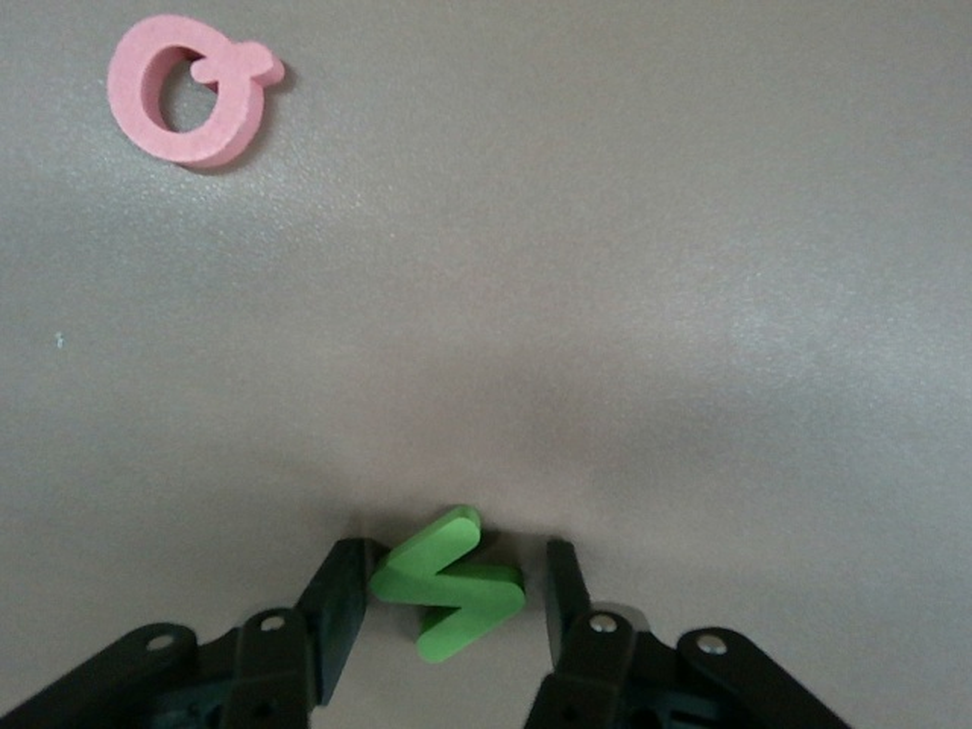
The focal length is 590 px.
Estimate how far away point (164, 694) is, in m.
0.101
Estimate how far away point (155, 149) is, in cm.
13.5
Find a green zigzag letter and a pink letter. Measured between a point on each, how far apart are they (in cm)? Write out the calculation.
Green zigzag letter: at (448, 585), depth ≈ 14.8 cm
Pink letter: at (187, 88), depth ≈ 13.9 cm
Difference across the image ≈ 13.6 cm
Depth difference = 14.8 − 13.9 = 0.9 cm
Total distance = √(difference across the image² + depth difference²) = √(13.6² + 0.9²) = 13.6 cm
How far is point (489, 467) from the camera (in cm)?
15.3
